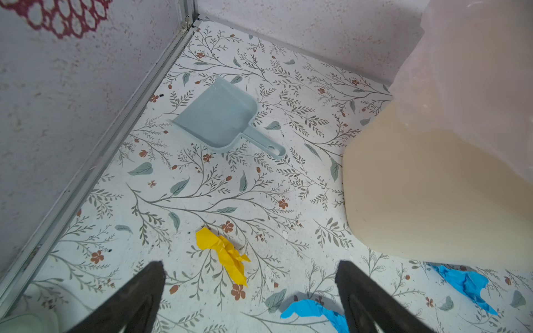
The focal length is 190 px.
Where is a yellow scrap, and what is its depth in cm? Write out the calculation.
Location: (222, 253)
Opposite edges: (200, 230), (244, 273)
Size in the image = √((244 − 200)² + (273 − 230)²) = 62 px
Real size ≈ 7.8 cm
Depth = focal length × real size ÷ size in the image = 190 × 7.8 ÷ 62 = 23.9 cm
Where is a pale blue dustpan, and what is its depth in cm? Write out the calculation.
Location: (219, 115)
Opposite edges: (196, 98), (283, 157)
Size in the image = √((283 − 196)² + (157 − 98)²) = 105 px
Real size ≈ 18.5 cm
Depth = focal length × real size ÷ size in the image = 190 × 18.5 ÷ 105 = 33.5 cm
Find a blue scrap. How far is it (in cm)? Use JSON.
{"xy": [314, 311], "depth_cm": 23.9}
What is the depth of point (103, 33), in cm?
28.4
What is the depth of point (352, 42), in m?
0.425
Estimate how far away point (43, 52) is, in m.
0.221
